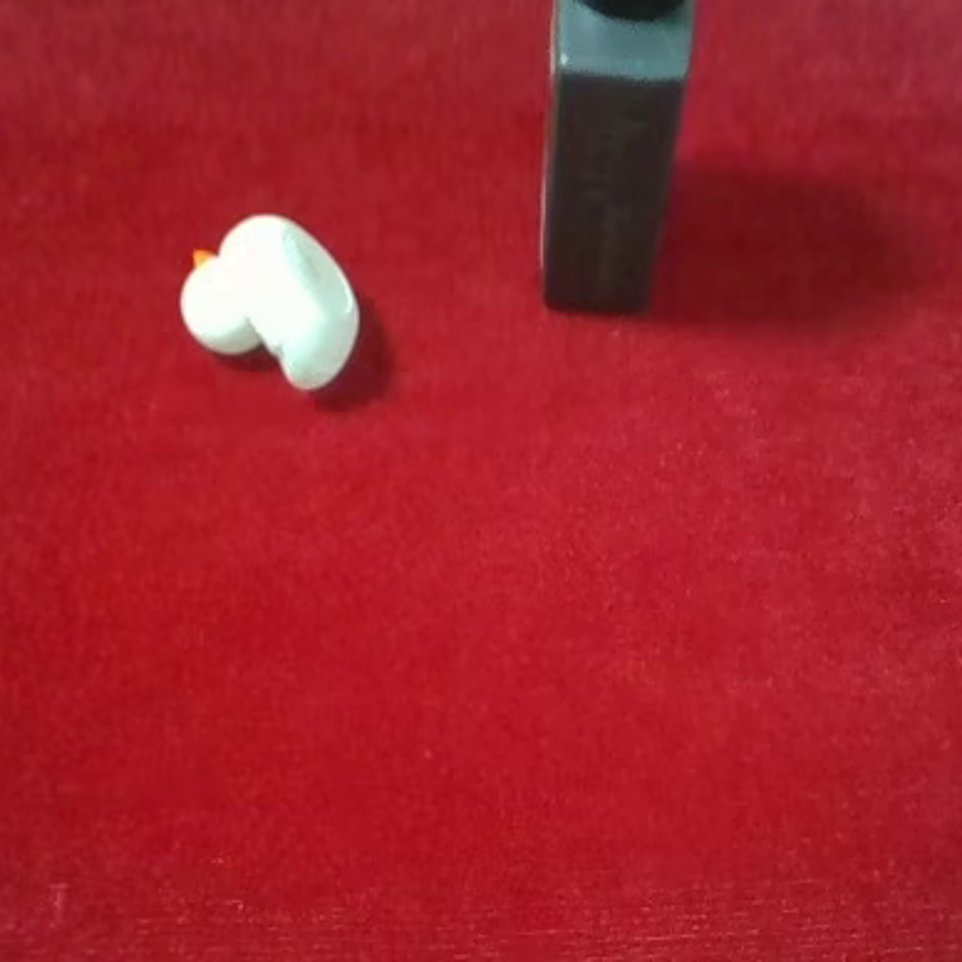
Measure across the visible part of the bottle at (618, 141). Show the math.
True size ≈ 3.3 cm
Edges: (548, 138), (675, 145)
Size in the image = sqrt((675 - 548)^2 + (145 - 138)^2) = 127 px
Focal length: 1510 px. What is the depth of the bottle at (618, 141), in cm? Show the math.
Depth = focal length * true size / size in the image = 1510 * 3.3 / 127 = 39.2 cm
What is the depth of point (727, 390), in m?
0.457
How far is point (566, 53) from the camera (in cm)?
38.3
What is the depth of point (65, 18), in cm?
52.6
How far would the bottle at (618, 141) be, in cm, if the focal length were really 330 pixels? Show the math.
Depth = focal length * true size / size in the image = 330 * 3.3 / 127 = 8.6 cm
